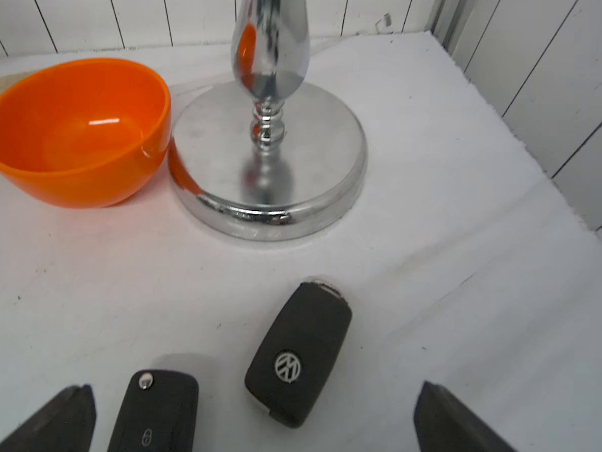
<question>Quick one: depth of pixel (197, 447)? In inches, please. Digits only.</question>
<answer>6.0</answer>
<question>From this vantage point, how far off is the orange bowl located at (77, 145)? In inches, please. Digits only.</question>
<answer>9.0</answer>
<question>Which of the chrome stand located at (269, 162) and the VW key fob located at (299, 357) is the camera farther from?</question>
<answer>chrome stand</answer>
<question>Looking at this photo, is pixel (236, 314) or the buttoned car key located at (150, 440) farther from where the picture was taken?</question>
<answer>pixel (236, 314)</answer>
